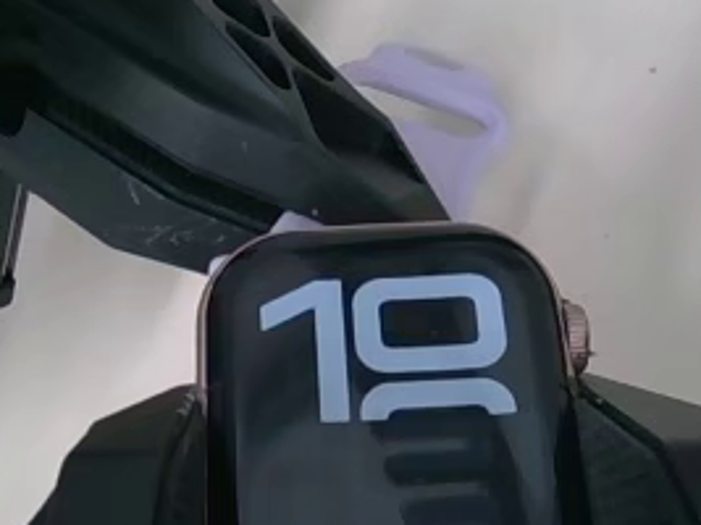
1. Is the point at column 484, row 442 at a shallower depth than the point at column 61, row 66?
Yes.
2. How far from the camera would you say the point at column 384, row 6 is, in centimetres?
About 24 cm.
3. In this image, which is closer: the point at column 103, row 74 or the point at column 647, row 38?
The point at column 103, row 74, it seems.
